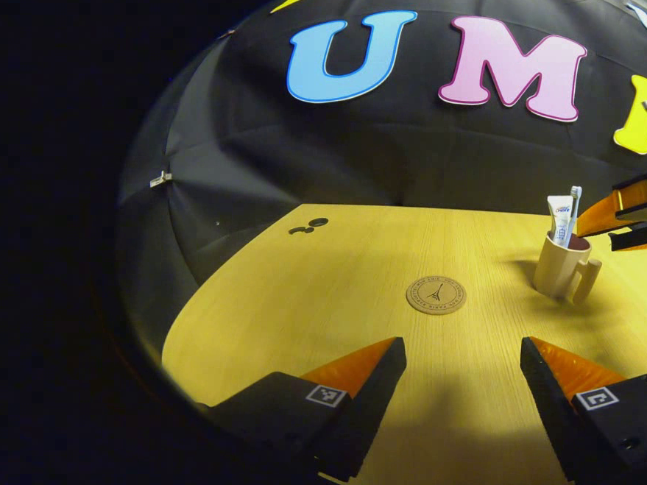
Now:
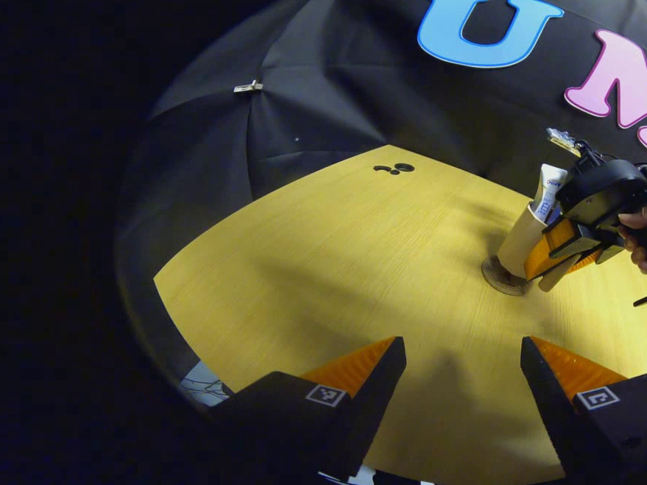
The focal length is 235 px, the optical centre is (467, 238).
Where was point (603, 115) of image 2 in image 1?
[485, 101]
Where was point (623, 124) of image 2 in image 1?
[508, 102]
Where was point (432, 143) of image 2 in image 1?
[338, 188]
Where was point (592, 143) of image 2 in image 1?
[486, 133]
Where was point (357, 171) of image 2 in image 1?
[275, 239]
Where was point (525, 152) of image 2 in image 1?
[425, 166]
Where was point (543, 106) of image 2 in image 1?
[424, 114]
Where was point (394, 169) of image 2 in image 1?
[308, 227]
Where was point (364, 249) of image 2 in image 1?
[293, 310]
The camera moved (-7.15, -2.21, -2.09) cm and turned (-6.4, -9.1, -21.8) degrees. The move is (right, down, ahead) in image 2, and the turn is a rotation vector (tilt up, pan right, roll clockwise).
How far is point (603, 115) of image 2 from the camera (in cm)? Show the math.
Match in image 1: (485, 101)
Lens distortion: too large to triangulate
Estimated depth: about 41.9 cm
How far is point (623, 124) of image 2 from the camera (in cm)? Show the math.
Match in image 1: (508, 102)
Lens distortion: too large to triangulate
Estimated depth: about 41.5 cm
